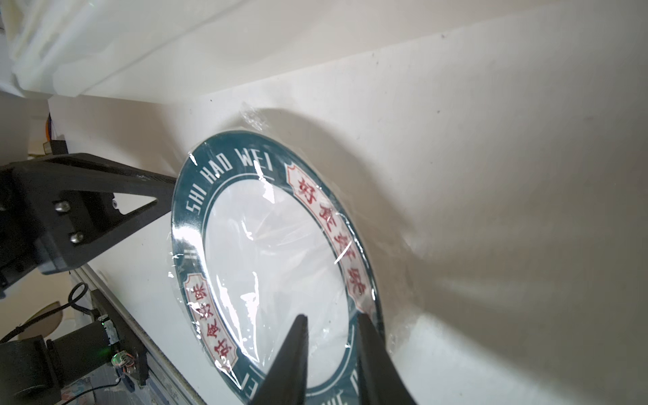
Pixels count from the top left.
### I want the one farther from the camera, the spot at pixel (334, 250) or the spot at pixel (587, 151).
the spot at pixel (334, 250)

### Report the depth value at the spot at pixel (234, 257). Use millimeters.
~158 mm

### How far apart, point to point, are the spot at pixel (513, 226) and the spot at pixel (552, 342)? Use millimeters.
~41 mm

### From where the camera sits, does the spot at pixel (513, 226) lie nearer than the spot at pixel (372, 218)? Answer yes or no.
yes

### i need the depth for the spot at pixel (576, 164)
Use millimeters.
~69 mm

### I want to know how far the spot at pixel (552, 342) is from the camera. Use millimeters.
~80 mm

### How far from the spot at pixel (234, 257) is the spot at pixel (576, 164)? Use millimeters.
~173 mm

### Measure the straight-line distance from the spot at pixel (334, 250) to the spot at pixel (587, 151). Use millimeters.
~94 mm

